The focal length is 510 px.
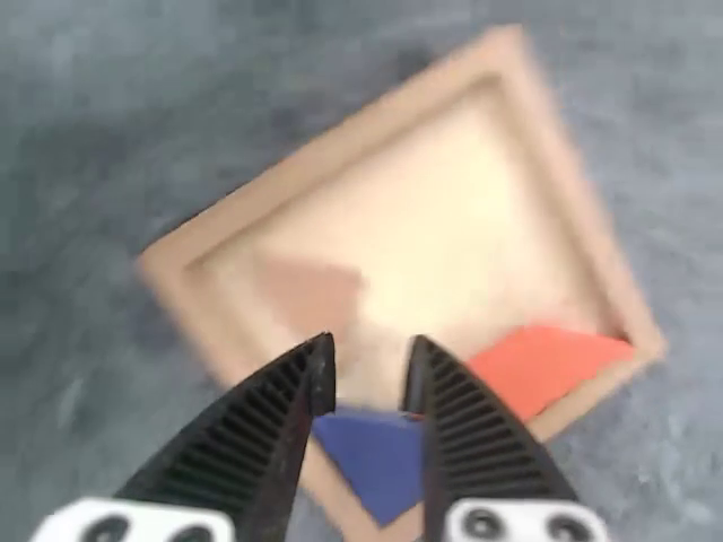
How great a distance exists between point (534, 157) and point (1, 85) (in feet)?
0.489

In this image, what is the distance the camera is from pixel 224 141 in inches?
5.68

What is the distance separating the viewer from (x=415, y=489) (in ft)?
0.531

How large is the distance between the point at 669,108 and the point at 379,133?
0.102 m

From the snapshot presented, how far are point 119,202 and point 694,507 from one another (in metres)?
0.226

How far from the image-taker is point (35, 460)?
0.479 feet

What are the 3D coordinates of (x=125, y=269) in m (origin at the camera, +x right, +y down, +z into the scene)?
(-0.069, -0.001, 0.144)

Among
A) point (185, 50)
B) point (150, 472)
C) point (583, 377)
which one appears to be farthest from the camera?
point (583, 377)

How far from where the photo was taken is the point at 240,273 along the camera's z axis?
0.149m

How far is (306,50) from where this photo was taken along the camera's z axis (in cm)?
14.5

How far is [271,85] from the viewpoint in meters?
0.144

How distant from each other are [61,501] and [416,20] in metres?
0.175

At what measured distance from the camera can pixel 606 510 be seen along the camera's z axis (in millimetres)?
185

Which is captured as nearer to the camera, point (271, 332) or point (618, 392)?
point (271, 332)

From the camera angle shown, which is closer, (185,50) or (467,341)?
(185,50)

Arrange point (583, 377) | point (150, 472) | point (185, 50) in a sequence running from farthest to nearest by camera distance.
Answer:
point (583, 377) > point (185, 50) > point (150, 472)

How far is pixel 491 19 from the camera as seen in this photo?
0.153 m

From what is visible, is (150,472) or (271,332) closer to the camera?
(150,472)

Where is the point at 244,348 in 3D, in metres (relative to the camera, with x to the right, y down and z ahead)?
(-0.037, 0.023, 0.150)

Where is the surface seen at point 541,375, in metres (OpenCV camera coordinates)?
(0.054, 0.033, 0.163)

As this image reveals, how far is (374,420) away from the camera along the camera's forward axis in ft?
0.513

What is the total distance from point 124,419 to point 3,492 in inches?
1.57

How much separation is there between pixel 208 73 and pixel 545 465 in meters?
0.127
